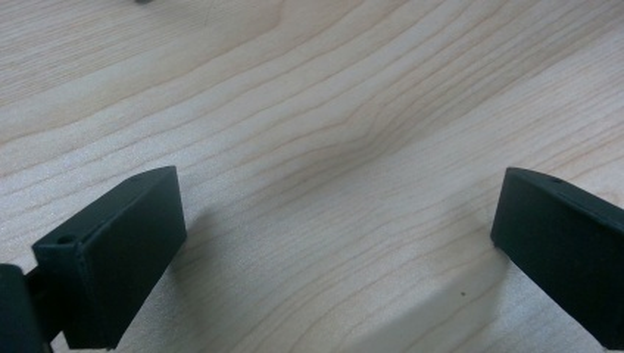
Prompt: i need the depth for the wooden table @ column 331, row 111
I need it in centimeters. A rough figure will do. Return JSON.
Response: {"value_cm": 15}

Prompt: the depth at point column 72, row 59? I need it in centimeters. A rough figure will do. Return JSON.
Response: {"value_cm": 16}

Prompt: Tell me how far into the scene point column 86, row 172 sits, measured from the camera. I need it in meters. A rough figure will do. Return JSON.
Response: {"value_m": 0.14}

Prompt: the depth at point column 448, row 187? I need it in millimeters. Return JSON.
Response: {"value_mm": 136}

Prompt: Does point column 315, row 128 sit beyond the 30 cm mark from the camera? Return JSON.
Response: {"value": false}

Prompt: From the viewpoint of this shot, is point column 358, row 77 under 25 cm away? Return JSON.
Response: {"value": true}

